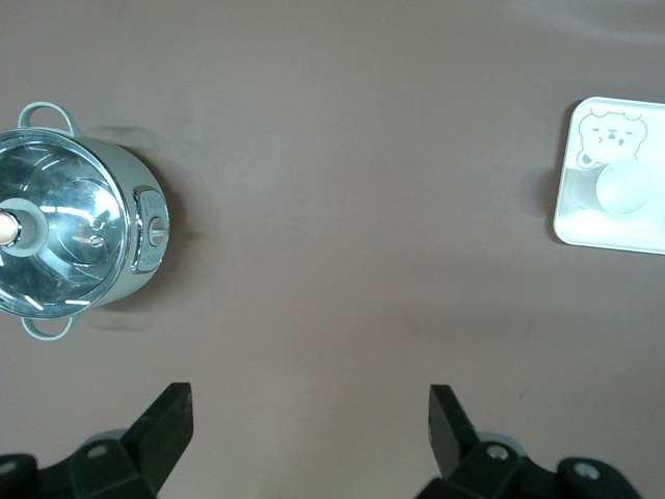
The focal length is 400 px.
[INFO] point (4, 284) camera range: 51 cm
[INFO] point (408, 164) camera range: 62 cm
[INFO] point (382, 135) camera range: 61 cm
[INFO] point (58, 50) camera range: 61 cm
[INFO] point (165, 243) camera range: 58 cm
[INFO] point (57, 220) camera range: 57 cm
